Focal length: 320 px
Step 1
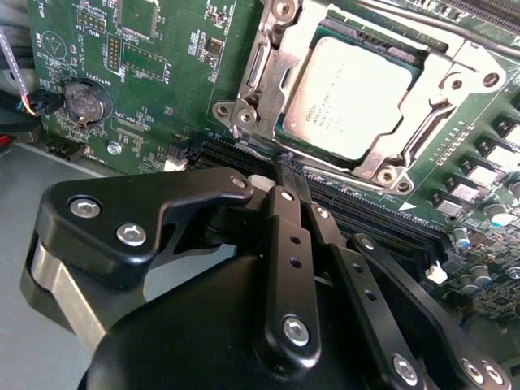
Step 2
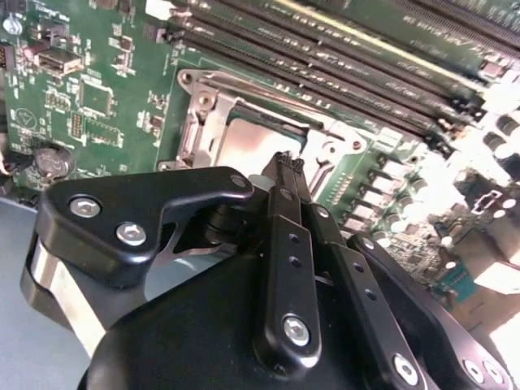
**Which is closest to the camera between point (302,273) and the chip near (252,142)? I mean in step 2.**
point (302,273)

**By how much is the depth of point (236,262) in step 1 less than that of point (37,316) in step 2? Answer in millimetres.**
79 mm

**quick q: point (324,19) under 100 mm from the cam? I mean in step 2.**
no

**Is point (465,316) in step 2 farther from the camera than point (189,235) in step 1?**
yes

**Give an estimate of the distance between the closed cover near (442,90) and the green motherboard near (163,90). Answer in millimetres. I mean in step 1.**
around 119 mm

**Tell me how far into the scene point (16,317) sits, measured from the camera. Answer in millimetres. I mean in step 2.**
around 161 mm

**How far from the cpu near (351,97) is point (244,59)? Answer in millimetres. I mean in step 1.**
around 47 mm

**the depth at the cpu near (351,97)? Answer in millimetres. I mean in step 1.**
around 128 mm

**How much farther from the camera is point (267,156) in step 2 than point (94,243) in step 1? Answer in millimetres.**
105 mm

